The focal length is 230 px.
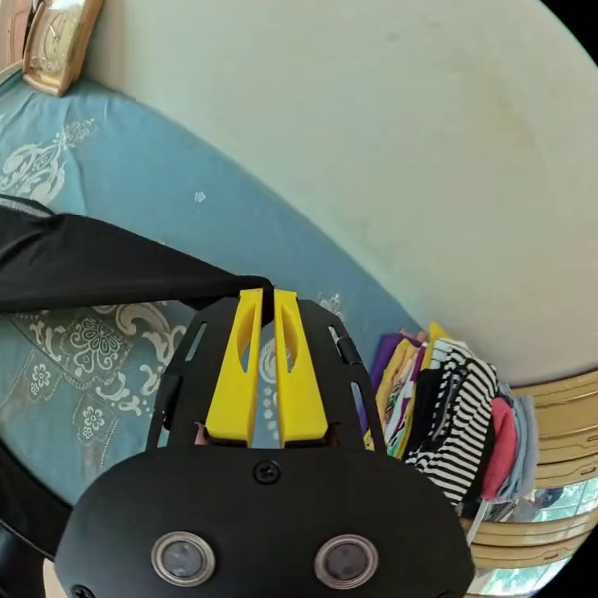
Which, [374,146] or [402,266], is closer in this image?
[374,146]

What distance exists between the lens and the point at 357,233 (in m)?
0.56

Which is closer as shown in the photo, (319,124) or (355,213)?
(319,124)

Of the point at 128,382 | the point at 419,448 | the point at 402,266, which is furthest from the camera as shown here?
the point at 402,266

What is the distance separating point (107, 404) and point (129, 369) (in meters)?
0.07

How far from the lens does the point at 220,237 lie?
43.2 cm

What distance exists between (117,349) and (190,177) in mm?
383

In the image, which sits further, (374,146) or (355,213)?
(355,213)

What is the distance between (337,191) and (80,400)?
653mm

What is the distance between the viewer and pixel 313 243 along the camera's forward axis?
0.57 m

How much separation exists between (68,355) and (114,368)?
0.286 ft

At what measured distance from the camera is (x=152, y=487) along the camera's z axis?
3.5 centimetres

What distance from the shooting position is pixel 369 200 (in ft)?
1.55

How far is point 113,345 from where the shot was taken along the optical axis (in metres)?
0.28

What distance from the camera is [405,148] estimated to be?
345mm

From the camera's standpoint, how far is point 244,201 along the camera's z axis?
48.0 centimetres

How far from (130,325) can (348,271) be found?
0.54 meters

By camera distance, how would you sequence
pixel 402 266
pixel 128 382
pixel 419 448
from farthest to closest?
pixel 402 266
pixel 419 448
pixel 128 382

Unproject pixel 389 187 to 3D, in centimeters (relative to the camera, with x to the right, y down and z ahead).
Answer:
(19.6, -22.8, 42.6)

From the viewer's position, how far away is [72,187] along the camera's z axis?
268mm

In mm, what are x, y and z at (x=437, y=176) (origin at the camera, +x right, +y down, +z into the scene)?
(275, -230, 361)

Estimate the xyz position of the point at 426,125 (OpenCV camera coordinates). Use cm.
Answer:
(23.3, -29.3, 29.5)

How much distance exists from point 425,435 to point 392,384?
160 millimetres
